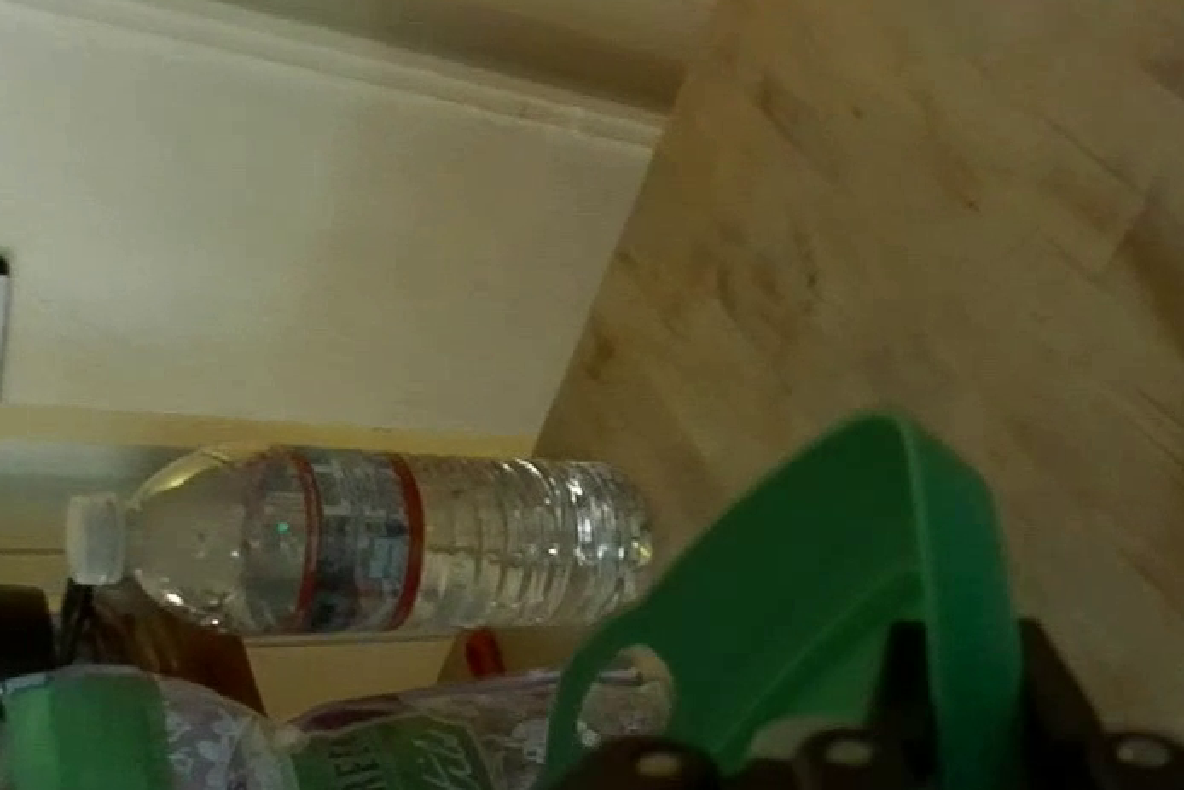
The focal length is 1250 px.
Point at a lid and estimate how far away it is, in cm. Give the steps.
Position in the image: (91, 509)
Endpoints: (95, 493), (95, 584)
Apparent span = 584 - 493 = 91 px
Real span ≈ 2.7 cm
Distance from the camera = focal length · real span / apparent span = 1250 · 2.7 / 91 = 37.1 cm
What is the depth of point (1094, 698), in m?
0.32
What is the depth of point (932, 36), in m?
0.36
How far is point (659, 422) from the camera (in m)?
0.47
